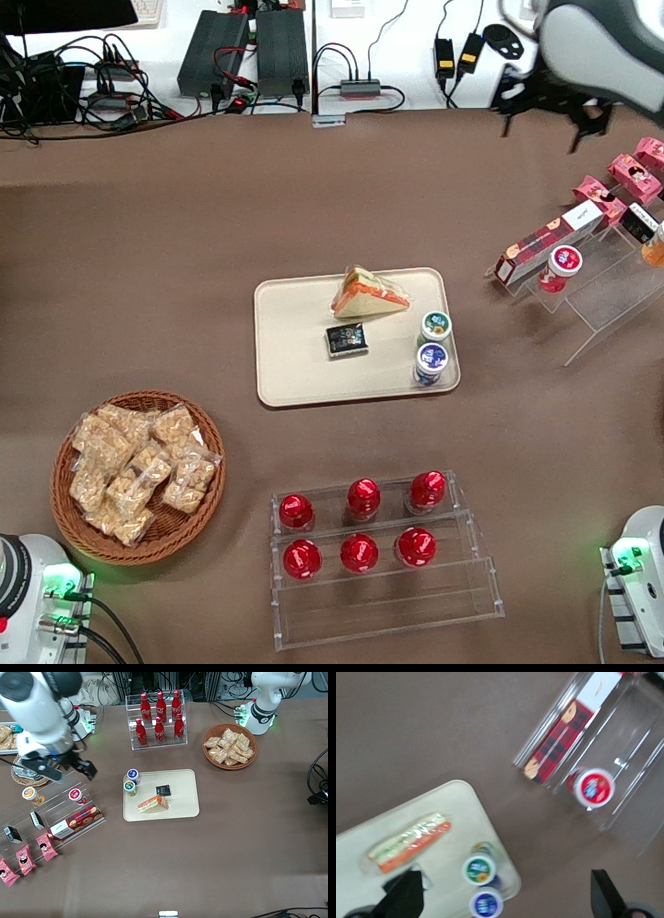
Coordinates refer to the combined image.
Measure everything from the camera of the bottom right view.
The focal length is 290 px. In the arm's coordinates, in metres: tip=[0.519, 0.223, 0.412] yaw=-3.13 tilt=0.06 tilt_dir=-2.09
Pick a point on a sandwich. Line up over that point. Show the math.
Sandwich: at (409, 841)
Going straight down, the gripper lands at: (518, 784)
Error right in the picture ≈ -0.192 m
Error up in the picture ≈ -0.089 m
Picture right, in the arm's axes = (cos(yaw), sin(yaw)) = (cos(-3.13), sin(-3.13)) = (-1.000, -0.012)
Picture up, in the arm's axes = (-sin(yaw), cos(yaw)) = (0.012, -1.000)
Move = error right · picture right + error up · picture up = -0.192 · (-1.000, -0.012) + (-0.089) · (0.012, -1.000) = (0.191, 0.091) m
Goal = tip + move = (0.519, 0.223) + (0.191, 0.091) = (0.710, 0.314) m
Distance to move = √(0.191² + 0.091²) = 0.212 m
Lined up before moving (within 0.02 m)? 0.212 ≥ 0.02, so no
